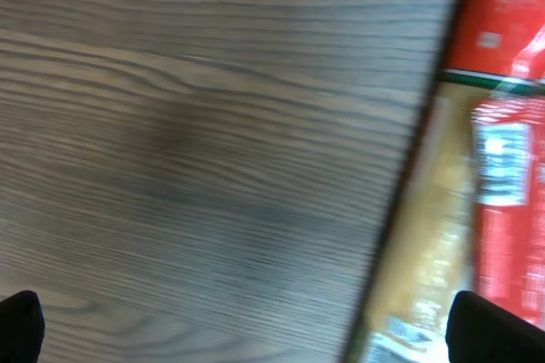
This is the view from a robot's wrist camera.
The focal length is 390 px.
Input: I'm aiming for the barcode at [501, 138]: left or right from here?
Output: right
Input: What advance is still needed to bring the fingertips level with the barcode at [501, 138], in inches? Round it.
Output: 3 in
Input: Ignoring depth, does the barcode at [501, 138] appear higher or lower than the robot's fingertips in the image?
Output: higher
